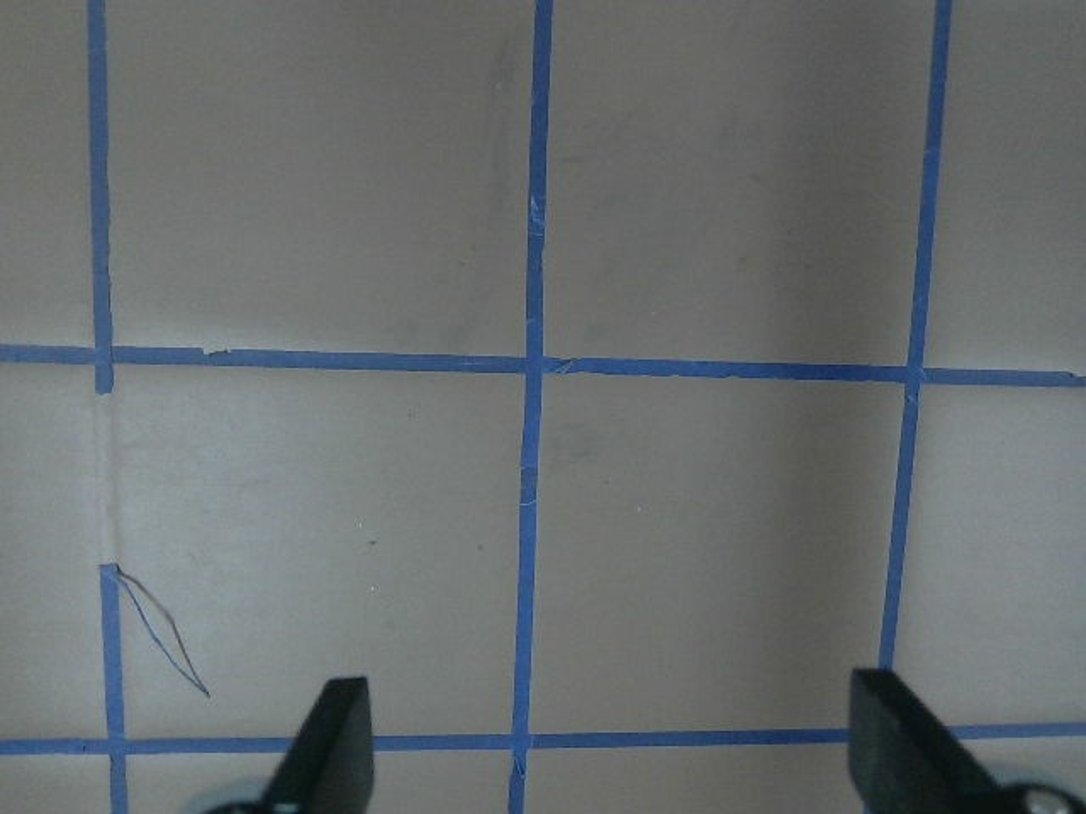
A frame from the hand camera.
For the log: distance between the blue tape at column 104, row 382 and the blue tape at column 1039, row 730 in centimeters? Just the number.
63.7

